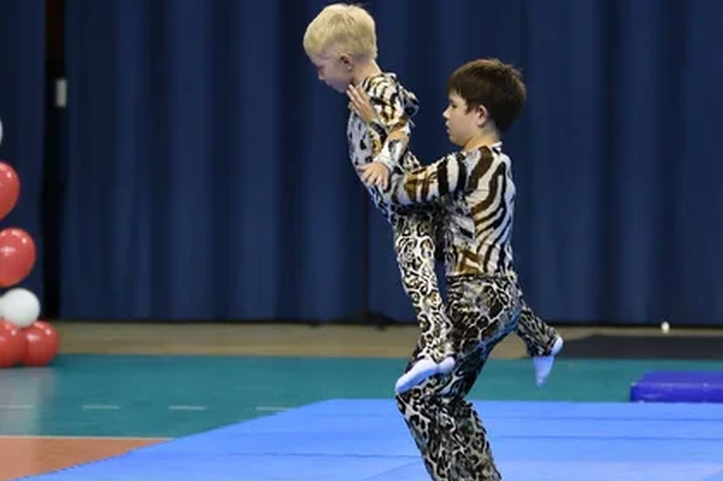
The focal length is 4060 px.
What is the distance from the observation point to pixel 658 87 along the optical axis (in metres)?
23.5

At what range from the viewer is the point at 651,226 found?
23.5 m

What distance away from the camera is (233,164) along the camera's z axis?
24.6 metres

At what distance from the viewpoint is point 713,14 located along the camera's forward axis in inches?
915

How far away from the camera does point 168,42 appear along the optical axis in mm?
24653

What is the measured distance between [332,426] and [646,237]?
962cm

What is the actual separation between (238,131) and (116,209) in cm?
99

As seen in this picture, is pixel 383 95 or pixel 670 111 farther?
pixel 670 111

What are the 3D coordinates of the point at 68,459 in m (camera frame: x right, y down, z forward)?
(-0.91, 0.68, 12.68)

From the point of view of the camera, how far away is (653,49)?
76.8ft

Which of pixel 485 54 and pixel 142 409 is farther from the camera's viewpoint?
pixel 485 54

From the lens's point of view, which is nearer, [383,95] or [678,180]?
[383,95]

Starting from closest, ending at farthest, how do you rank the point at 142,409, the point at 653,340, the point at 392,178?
the point at 392,178
the point at 142,409
the point at 653,340

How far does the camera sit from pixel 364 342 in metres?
22.3

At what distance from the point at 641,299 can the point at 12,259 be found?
539 cm

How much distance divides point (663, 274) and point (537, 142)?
108cm

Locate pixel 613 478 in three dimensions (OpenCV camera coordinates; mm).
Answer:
(707, 669, 11400)

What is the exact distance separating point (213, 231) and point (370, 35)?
1485cm

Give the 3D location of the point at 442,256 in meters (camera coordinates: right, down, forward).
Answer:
(0.20, 0.04, 9.89)

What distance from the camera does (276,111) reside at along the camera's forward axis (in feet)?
80.2

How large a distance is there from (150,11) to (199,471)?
1318 centimetres

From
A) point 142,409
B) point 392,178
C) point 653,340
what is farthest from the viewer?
point 653,340

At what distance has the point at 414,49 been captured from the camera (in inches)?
944
